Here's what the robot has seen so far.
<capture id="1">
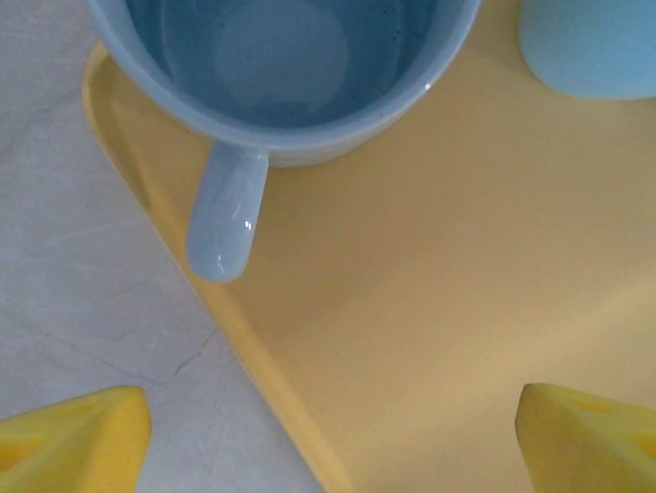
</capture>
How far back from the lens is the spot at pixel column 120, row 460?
8.2 centimeters
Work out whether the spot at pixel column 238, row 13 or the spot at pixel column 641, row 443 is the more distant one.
the spot at pixel column 238, row 13
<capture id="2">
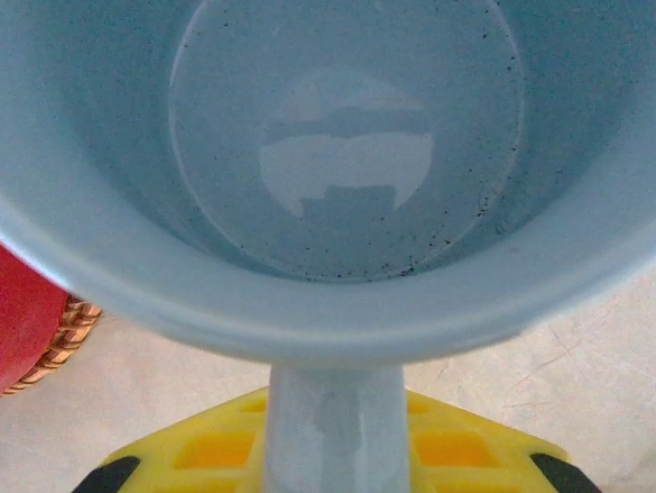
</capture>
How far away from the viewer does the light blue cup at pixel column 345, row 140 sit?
9.8 centimeters
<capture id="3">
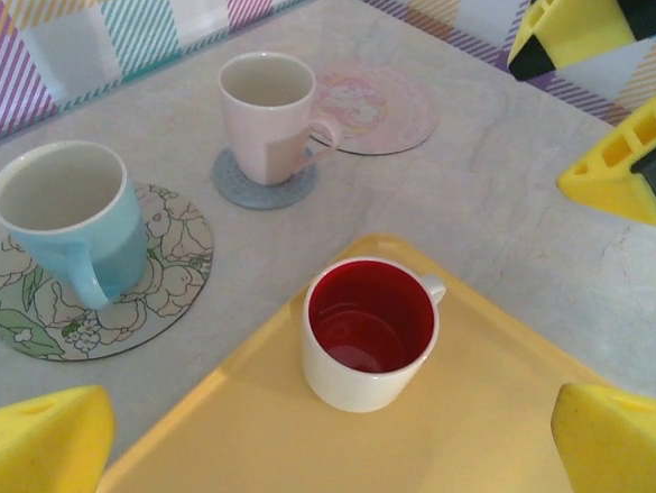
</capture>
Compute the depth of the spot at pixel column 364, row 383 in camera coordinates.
26.1 centimeters
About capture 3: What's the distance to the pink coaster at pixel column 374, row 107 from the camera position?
52.8 centimeters
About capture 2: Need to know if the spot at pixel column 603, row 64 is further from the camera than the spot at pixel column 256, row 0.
no
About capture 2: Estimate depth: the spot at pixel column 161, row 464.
6.1 centimeters
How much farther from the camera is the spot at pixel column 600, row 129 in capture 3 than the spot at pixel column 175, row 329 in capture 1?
35.3 centimeters
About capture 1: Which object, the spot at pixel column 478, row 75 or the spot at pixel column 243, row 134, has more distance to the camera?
the spot at pixel column 478, row 75
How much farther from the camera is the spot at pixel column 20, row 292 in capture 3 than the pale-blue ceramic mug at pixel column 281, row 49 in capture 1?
17.5 centimeters
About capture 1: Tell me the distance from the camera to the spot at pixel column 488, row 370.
18.8 centimeters
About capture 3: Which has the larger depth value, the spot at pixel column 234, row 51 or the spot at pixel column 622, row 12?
the spot at pixel column 234, row 51
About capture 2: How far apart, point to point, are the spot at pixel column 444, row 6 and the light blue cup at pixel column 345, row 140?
3.8 centimeters
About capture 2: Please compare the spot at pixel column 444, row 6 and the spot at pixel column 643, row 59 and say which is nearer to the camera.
the spot at pixel column 643, row 59
